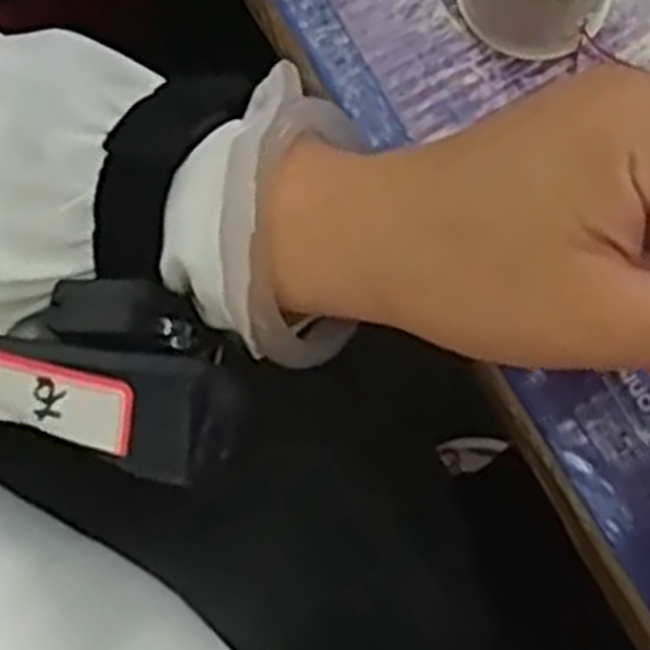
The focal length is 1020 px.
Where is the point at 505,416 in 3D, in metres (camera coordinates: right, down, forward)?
(0.060, 0.029, 0.340)

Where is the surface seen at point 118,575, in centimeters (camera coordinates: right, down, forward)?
(-5.2, 6.2, 28.4)

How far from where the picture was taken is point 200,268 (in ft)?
0.82

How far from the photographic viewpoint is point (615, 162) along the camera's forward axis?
210 millimetres

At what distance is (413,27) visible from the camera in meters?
0.36

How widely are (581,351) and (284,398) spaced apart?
147 millimetres

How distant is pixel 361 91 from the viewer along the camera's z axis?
0.35 m

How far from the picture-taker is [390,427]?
0.36 m

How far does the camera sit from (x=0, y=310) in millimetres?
283

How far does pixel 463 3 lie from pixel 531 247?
0.17m

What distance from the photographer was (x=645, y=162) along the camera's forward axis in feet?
0.69

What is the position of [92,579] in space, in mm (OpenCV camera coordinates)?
(-56, 61, 276)

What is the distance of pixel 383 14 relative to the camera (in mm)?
360

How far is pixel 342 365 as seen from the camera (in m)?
0.36
